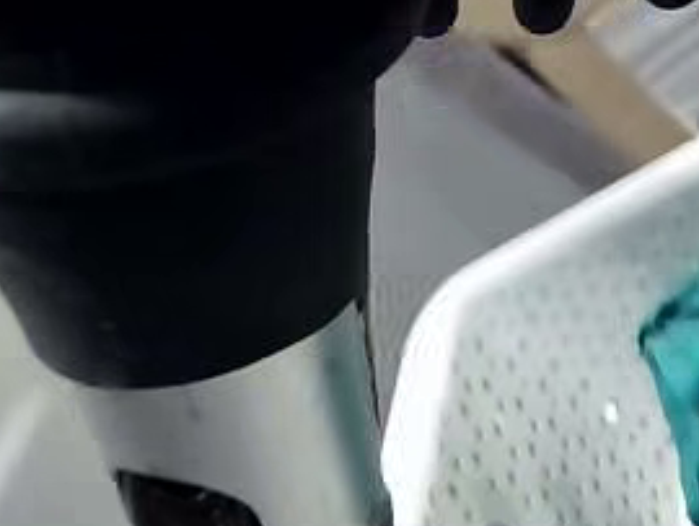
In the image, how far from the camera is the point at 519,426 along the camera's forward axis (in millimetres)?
298

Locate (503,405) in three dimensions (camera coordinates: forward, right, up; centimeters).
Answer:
(29.8, 6.0, -5.4)

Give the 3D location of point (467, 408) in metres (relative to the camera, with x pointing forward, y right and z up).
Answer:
(0.290, 0.045, -0.053)

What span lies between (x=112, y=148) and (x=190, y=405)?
0.083ft

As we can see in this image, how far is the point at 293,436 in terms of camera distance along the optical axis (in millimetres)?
73

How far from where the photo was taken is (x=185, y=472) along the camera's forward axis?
75mm

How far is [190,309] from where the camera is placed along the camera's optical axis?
6.4 centimetres

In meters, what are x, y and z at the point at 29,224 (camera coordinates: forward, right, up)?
(0.061, -0.023, 0.003)

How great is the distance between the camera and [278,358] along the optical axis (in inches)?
2.71

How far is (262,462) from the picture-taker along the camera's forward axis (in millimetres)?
74

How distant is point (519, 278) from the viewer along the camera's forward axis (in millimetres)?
303

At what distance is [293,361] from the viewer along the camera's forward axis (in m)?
0.07

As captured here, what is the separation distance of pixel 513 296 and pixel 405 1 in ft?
0.84

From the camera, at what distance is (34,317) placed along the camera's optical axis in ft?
0.23
